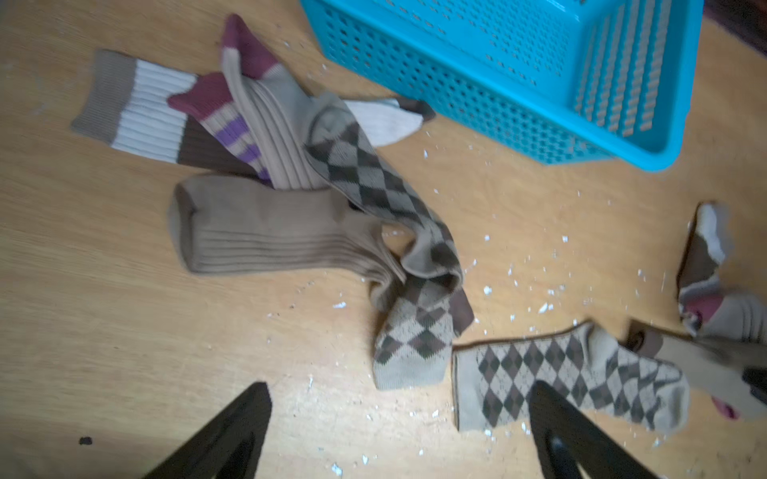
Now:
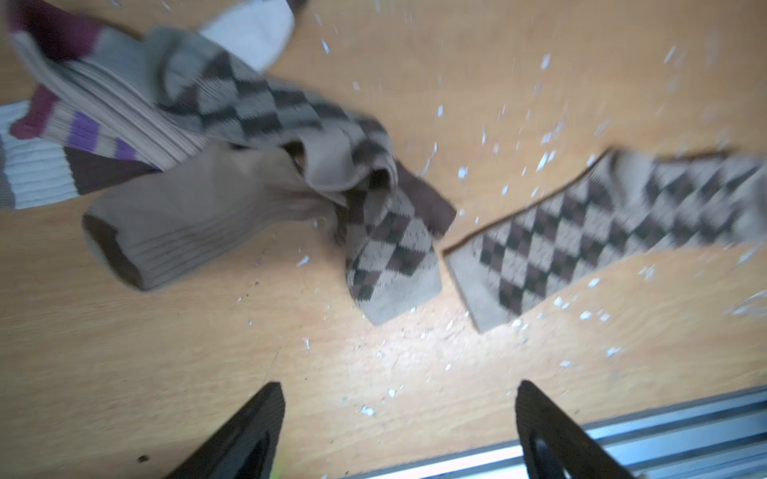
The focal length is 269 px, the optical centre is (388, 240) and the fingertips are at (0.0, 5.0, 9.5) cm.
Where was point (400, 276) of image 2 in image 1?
[416, 355]
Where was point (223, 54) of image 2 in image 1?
[355, 124]
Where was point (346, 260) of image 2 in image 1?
[378, 321]
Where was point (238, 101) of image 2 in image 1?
[357, 166]
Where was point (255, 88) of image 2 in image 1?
[371, 162]
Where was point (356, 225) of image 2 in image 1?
[409, 303]
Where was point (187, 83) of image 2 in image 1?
[328, 137]
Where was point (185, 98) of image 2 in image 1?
[322, 147]
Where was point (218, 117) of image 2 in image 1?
[344, 176]
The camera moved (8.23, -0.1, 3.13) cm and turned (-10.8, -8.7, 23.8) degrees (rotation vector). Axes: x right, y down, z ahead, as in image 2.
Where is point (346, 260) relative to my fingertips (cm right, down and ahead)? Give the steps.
Match in image 1: (378, 321)
Lens distortion: small
Without the rotation = (378, 321) rotated by (10.8, 8.7, -23.8) degrees = (440, 259)
Shift in x = 440 - 346 = 94 px
Pixels from centre = 440 - 388 = 52 px
Depth = (focal length * move right - pixels from centre * move ahead) / shift = (269 * 8.23 - 52 * 3.13) / 94 = (2213.87 - 162.76) / 94 = 2051.11 / 94 = 21.8 cm
Right of the camera = (x - centre x) * depth / focal length = (346 - 388) * 21.8 / 269 = -3.4 cm
Down from the camera = (y - centre y) * depth / focal length = (260 - 240) * 21.8 / 269 = 1.6 cm
Offset = (right, down, depth) - fingertips = (-3.4, 1.6, 21.8) - (0.0, 5.0, 9.5) = (-3.4, -3.4, 12.3) cm
Between the fingers? no
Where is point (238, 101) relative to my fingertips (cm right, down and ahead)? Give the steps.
Match in image 1: (357, 166)
Lens distortion: small
Without the rotation = (357, 166) rotated by (10.8, 8.7, -23.8) degrees = (357, 123)
Shift in x = 357 - 238 = 119 px
Pixels from centre = 357 - 388 = -31 px
Depth = (focal length * move right - pixels from centre * move ahead) / shift = (269 * 8.23 - (-31) * 3.13) / 119 = (2213.87 - (-97.03)) / 119 = 2310.9 / 119 = 19.4 cm
Right of the camera: about -10.9 cm
Down from the camera: about -9.4 cm
Offset = (right, down, depth) - fingertips = (-10.9, -9.4, 19.4) - (0.0, 5.0, 9.5) = (-10.9, -14.4, 9.9) cm
Between the fingers? no
